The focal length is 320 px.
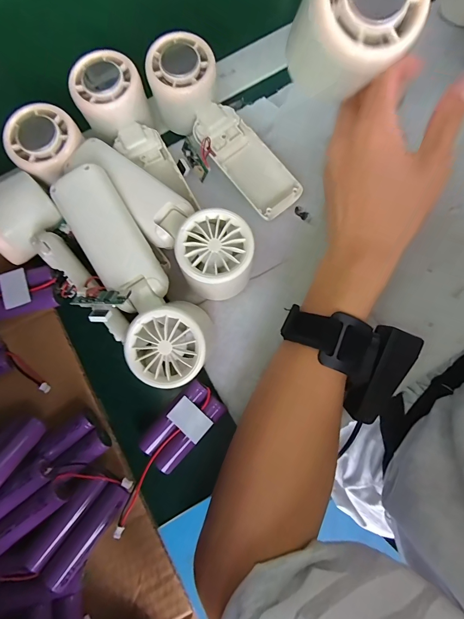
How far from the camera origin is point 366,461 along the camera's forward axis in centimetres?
36.4

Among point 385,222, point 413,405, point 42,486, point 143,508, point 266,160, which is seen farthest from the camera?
point 413,405

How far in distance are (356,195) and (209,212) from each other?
9.6 cm

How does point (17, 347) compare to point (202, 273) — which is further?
point (17, 347)

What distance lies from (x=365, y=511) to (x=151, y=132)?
1.486 feet

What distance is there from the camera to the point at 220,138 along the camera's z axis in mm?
284

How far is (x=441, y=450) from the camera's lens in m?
0.240

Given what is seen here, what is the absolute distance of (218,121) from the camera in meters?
0.276

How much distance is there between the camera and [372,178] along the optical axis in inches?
8.01

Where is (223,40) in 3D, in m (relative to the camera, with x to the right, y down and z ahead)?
(-0.013, -0.404, 0.486)

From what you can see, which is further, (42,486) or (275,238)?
(275,238)

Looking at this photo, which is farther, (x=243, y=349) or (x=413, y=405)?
(x=413, y=405)

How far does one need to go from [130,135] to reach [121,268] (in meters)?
0.125

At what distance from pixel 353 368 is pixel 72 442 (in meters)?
0.208

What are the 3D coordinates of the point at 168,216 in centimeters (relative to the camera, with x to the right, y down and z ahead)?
(-4.8, -7.0, 24.3)

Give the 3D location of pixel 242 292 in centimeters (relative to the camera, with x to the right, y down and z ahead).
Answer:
(0.9, -1.4, 26.9)

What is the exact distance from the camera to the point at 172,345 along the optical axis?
21.5 centimetres

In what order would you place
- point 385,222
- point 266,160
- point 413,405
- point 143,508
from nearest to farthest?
point 385,222 → point 143,508 → point 266,160 → point 413,405

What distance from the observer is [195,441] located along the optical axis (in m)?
0.242

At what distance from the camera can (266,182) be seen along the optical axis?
0.287 metres

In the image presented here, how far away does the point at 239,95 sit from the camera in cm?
31.4

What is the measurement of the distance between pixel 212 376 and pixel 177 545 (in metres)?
0.129

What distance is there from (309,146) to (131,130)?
0.158m
